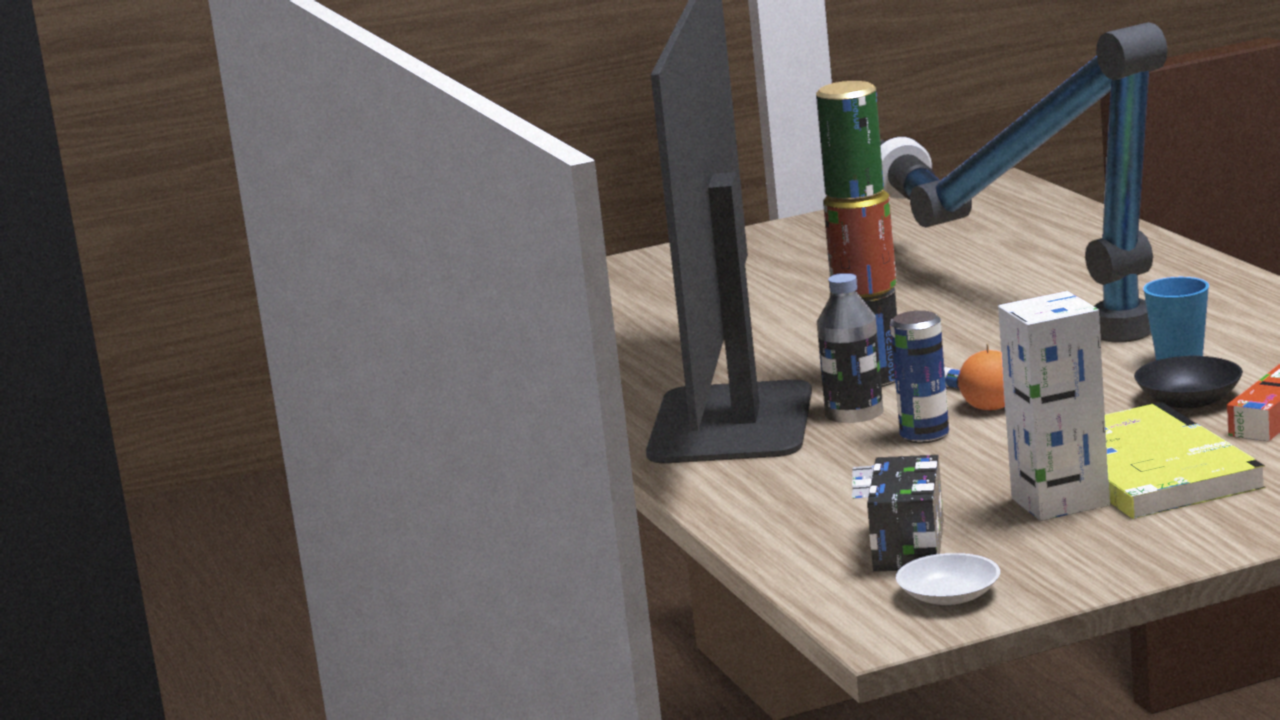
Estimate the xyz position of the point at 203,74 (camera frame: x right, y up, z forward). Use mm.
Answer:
(-884, 578, 5376)

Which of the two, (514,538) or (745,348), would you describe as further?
(745,348)

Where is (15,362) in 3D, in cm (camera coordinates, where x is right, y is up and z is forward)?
(-92.9, -0.4, 394.8)

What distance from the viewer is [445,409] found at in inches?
103.78

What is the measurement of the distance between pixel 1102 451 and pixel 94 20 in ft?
10.49

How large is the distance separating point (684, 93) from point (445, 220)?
34.2 cm

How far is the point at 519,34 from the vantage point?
18.187 feet

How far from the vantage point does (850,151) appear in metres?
2.91

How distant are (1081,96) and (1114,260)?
190mm

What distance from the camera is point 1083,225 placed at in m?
3.50

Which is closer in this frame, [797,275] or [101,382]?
[797,275]

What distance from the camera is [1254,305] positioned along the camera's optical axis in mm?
3124

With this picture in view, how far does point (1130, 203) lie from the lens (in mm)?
2998

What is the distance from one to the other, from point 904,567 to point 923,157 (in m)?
1.04

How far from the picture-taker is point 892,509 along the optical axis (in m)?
2.49

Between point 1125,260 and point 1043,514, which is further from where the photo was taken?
point 1125,260

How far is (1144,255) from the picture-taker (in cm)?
303.4
